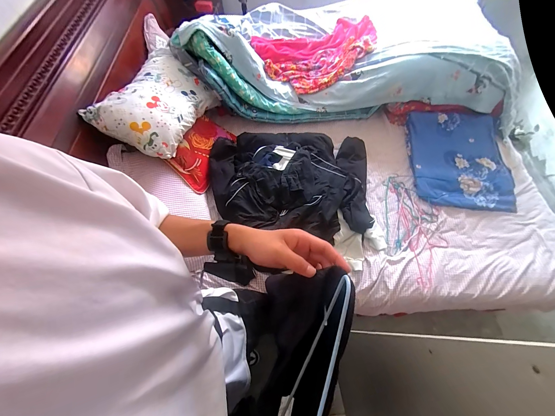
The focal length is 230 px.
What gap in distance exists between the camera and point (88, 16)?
1.05m

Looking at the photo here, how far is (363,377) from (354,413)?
161mm

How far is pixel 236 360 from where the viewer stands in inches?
19.08

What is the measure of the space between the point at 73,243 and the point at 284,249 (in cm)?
22.1

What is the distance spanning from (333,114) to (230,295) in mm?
1258

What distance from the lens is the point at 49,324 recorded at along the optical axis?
0.17m

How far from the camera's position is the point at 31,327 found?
0.15 meters

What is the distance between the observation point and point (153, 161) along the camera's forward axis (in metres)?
1.12

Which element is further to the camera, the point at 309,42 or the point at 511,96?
the point at 309,42

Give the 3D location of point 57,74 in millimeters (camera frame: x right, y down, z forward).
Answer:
(-861, -522, 914)

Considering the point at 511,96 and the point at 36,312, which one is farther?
the point at 511,96

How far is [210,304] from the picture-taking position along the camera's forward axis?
51.0cm

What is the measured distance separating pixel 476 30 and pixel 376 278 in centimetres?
166.4

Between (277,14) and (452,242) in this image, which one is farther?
(277,14)

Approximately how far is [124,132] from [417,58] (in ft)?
4.95

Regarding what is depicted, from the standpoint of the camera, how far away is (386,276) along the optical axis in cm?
105.1

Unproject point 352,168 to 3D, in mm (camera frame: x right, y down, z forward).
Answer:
(423, -223, 1308)

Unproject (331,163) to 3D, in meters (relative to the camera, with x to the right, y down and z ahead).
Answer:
(0.297, -0.248, 1.291)

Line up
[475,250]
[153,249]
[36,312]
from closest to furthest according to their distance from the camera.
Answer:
[36,312] < [153,249] < [475,250]

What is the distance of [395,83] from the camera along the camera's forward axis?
1.32 meters

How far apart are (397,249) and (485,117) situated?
1.05 meters

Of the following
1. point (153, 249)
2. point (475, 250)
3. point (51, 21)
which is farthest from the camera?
point (475, 250)

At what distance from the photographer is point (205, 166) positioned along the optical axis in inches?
44.47
